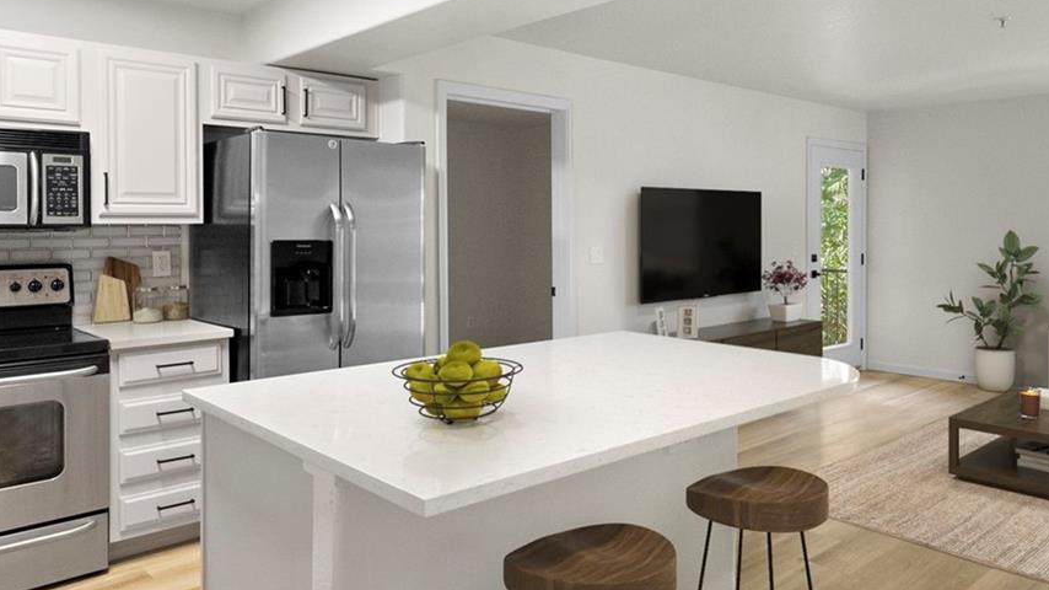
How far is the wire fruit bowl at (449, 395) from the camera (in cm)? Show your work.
Edge pixels: (392, 372), (520, 371)
Real span ≈ 28.0 cm
Span in the image = √((520 − 392)² + (372 − 371)²) = 128 px
Focal length ≈ 840 px
Depth = focal length × real span ÷ span in the image = 840 × 28.0 ÷ 128 = 183.8 cm
